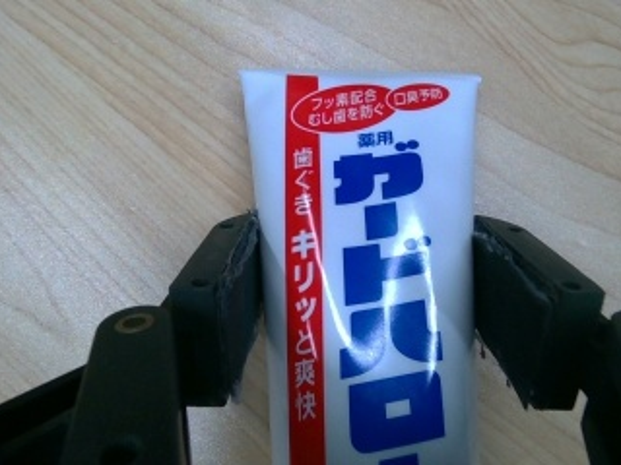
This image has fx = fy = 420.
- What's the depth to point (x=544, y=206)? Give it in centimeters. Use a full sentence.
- Point (x=544, y=206) sits 11.5 cm from the camera.
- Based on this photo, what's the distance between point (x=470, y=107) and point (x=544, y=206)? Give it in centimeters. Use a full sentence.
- From point (x=470, y=107) to point (x=544, y=206) it is 4.6 cm.
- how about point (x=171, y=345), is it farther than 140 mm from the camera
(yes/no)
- No.
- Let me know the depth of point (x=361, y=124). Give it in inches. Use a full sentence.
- The estimated depth of point (x=361, y=124) from the camera is 3.8 in.
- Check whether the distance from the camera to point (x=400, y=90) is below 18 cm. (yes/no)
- Yes.
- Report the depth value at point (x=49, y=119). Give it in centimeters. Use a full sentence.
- The range from the camera to point (x=49, y=119) is 11.2 cm.
